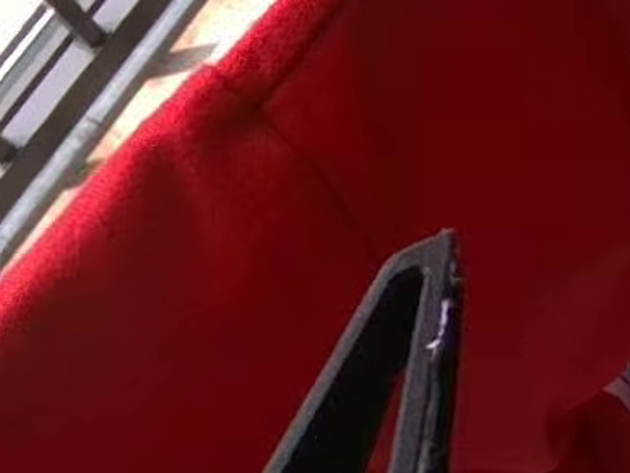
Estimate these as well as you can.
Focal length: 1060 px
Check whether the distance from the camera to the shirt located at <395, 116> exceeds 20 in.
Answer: No.
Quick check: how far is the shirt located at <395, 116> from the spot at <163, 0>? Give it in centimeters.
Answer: Looks like 86.1 cm.
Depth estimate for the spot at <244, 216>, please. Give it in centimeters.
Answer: 18.1 cm or so.
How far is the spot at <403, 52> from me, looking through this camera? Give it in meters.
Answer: Depth: 0.181 m.
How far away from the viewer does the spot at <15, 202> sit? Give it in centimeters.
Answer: The depth is 98.4 cm.
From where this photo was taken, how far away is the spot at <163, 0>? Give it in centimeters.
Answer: The depth is 101.3 cm.
